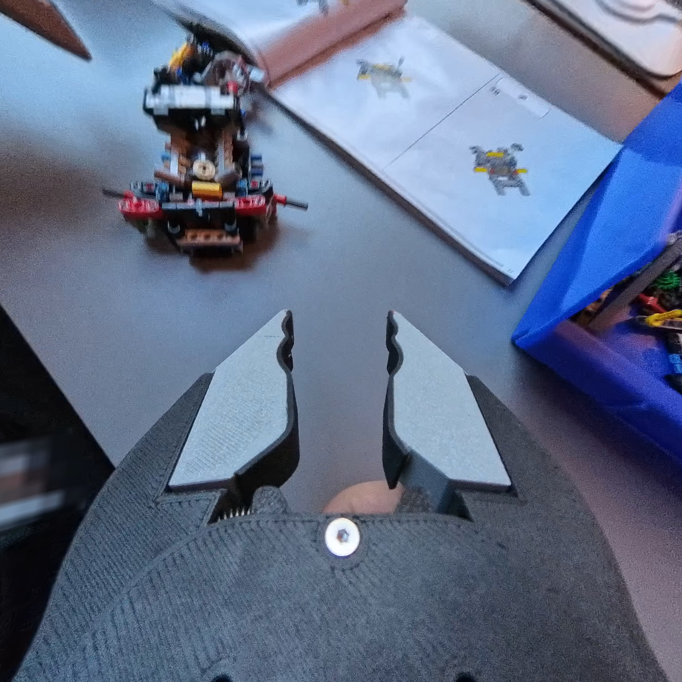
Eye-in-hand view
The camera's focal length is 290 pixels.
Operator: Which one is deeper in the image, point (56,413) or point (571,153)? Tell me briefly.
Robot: Of point (571,153) and point (56,413), the more remote from the camera is point (571,153).
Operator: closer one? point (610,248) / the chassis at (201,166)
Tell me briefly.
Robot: Depth-wise, of point (610,248) and the chassis at (201,166), the nearer is point (610,248).
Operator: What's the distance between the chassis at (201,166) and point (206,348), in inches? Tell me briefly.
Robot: The distance separating the chassis at (201,166) and point (206,348) is roughly 4.5 in.
